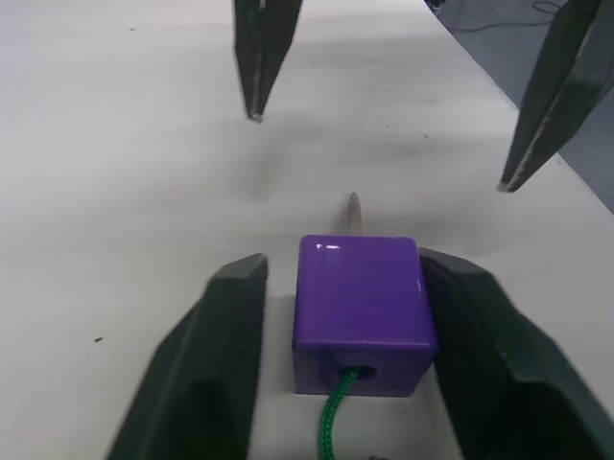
1. How wide is the purple block at column 360, row 307, so I know how far to open the claw (metres)?
0.028 m.
2. Guess how far the purple block at column 360, row 307 is from the lens. Measure in metres.
0.079 m.
